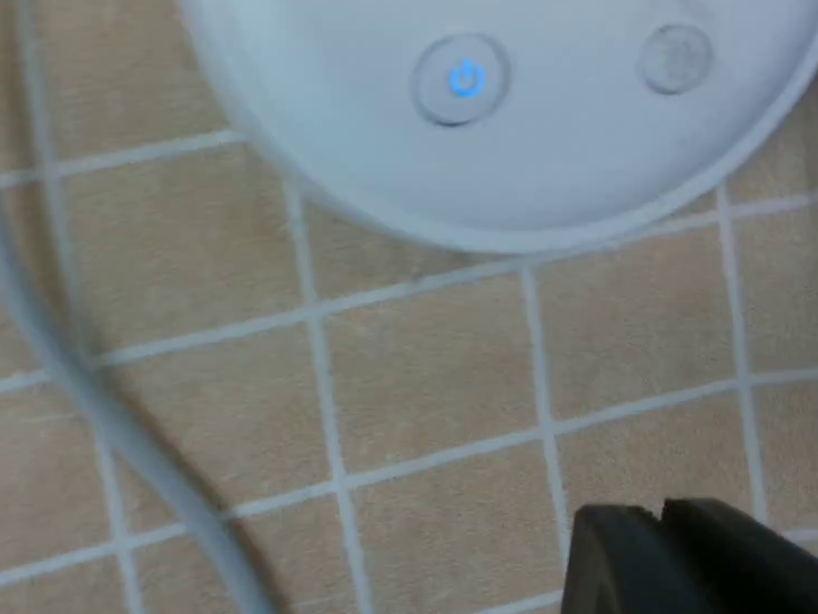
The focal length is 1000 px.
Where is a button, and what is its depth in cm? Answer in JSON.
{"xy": [463, 68], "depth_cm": 19.9}
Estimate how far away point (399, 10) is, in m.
0.20
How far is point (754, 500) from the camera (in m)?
0.25
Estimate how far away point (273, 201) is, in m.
0.23
